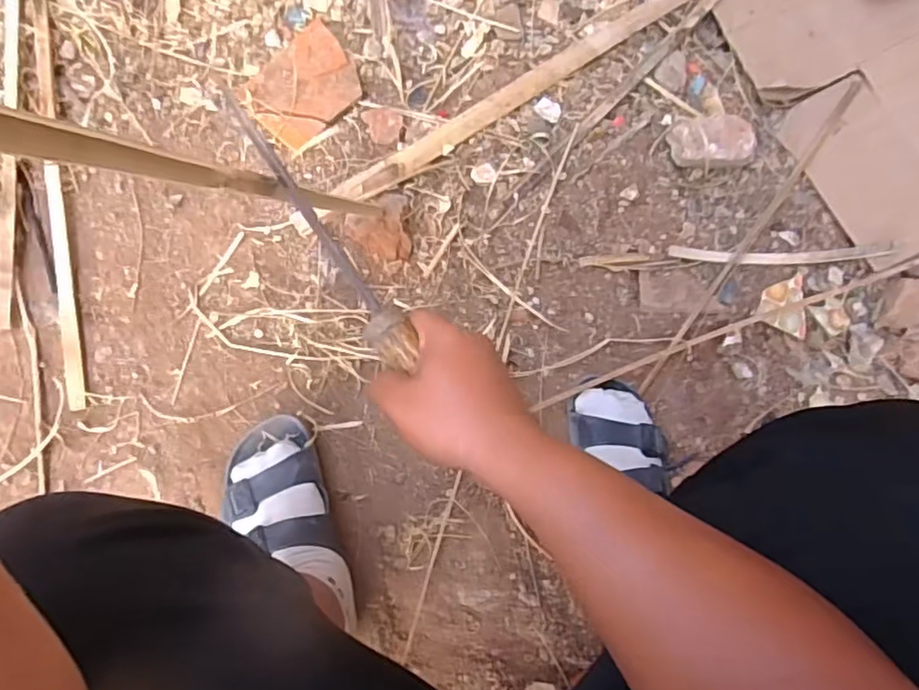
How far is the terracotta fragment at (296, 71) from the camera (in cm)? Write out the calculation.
Edges: (254, 112), (339, 42)
True size ≈ 14.5 cm
Size in the image = √((339 − 254)² + (112 − 42)²) = 110 px
Focal length ≈ 610 px
Depth = focal length × true size / size in the image = 610 × 14.5 / 110 = 80.4 cm
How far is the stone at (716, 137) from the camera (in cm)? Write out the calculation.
Edges: (667, 144), (756, 138)
True size ≈ 11.7 cm
Size in the image = √((756 − 667)² + (144 − 138)²) = 89 px
Depth = focal length × true size / size in the image = 610 × 11.7 / 89 = 80.2 cm
